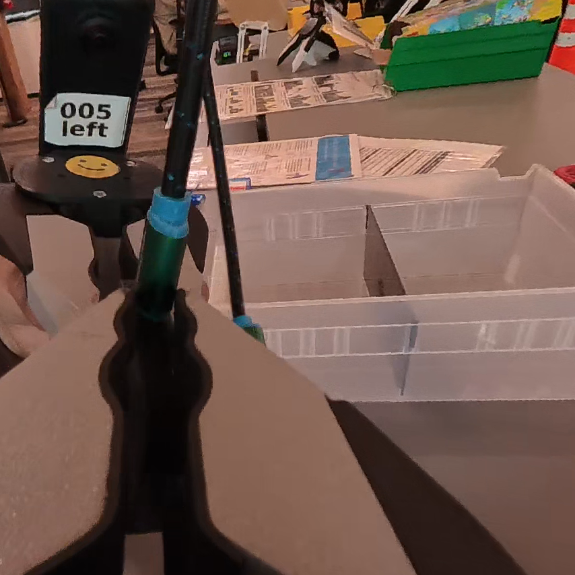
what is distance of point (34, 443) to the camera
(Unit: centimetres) About 7.6 cm.
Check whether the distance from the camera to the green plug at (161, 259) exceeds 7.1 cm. yes
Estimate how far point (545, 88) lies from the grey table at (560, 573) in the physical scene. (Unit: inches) roughly 41.2 in
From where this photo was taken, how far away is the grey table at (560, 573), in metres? Looks like 0.323 m.
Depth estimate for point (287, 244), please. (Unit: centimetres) It's about 57.6 cm away.
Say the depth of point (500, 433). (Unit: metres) Approximately 0.413 m.
